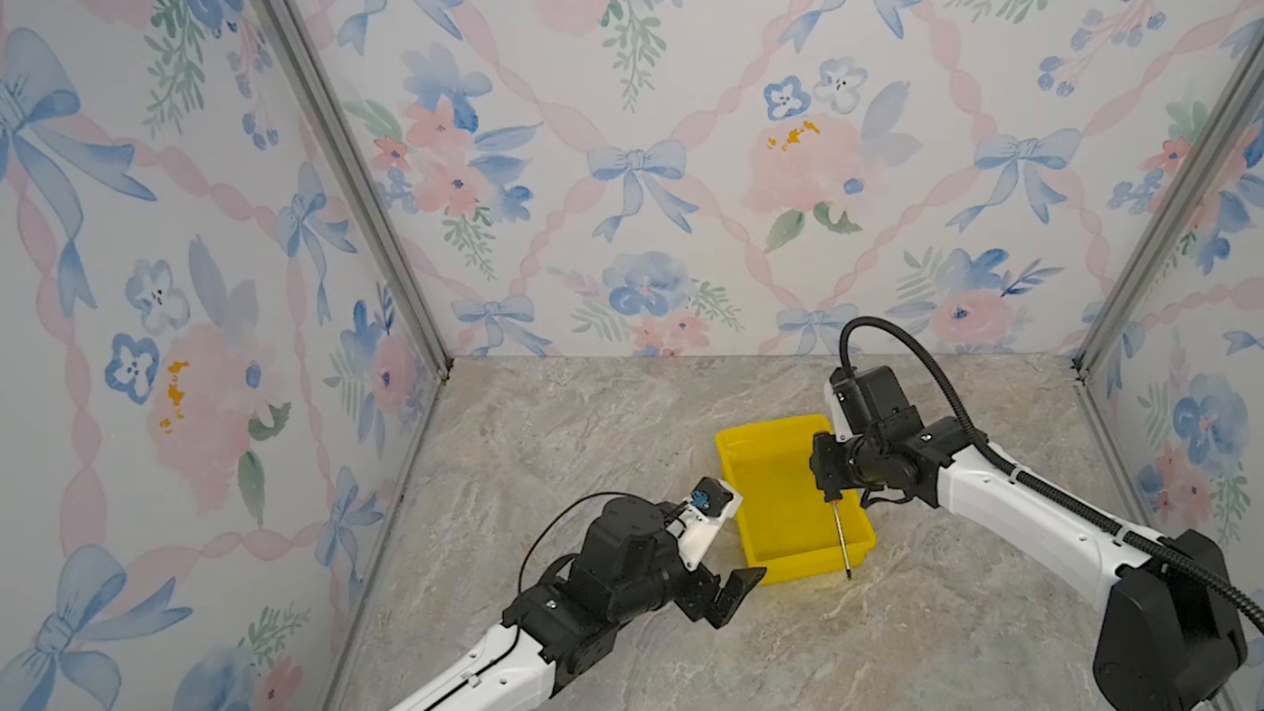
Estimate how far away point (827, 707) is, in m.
0.854
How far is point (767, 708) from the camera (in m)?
0.851
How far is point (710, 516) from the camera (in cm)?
66.5
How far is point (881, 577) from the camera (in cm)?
96.3
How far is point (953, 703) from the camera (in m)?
0.856
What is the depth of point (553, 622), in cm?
57.8
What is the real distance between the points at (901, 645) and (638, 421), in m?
0.543
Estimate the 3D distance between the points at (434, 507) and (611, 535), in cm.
57.2
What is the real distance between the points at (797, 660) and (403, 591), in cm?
55.6
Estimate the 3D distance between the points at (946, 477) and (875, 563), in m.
0.396
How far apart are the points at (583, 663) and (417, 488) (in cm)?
61.1
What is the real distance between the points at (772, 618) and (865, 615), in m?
0.128
